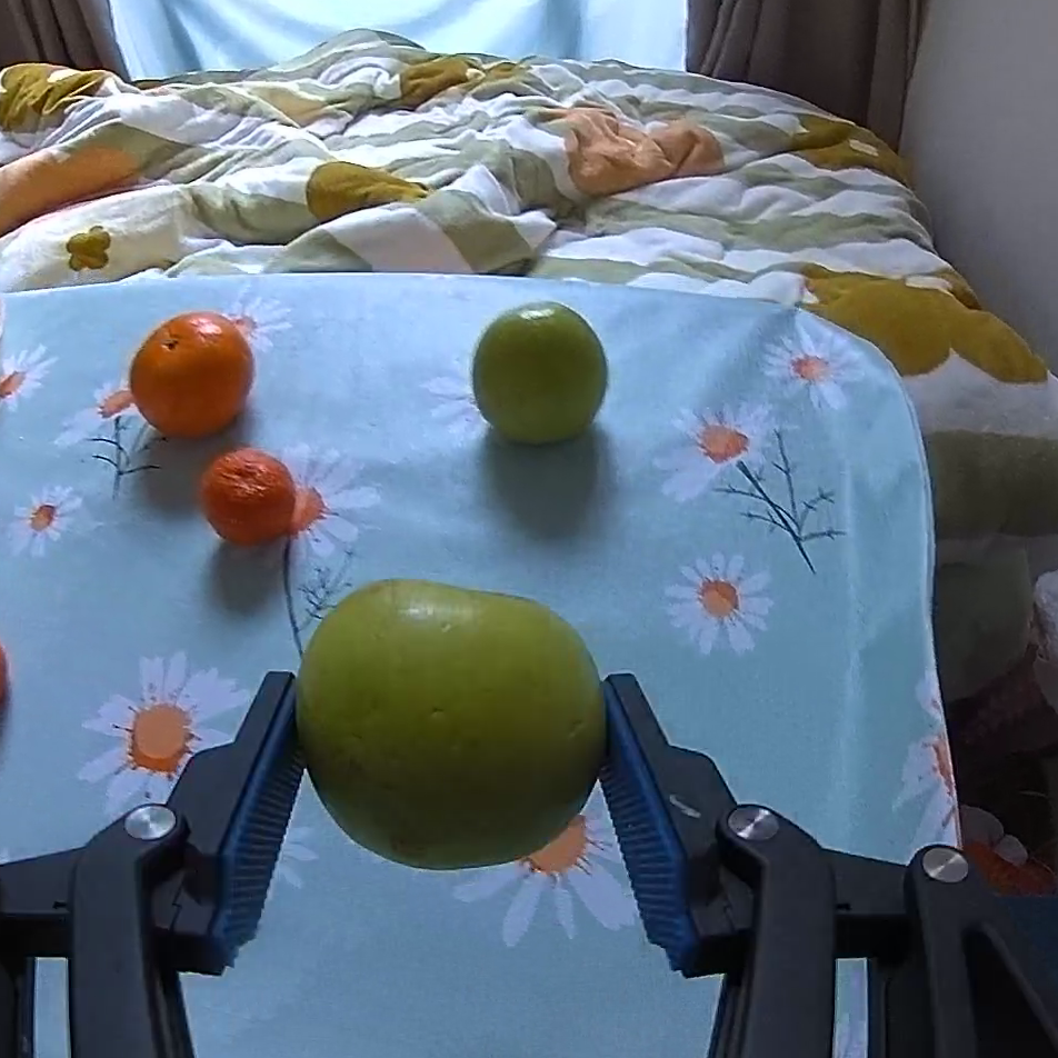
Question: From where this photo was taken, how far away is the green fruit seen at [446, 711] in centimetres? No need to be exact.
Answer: 9 cm

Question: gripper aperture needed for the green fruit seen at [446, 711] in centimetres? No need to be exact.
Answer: 5 cm

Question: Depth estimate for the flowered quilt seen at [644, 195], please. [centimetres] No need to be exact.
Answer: 73 cm

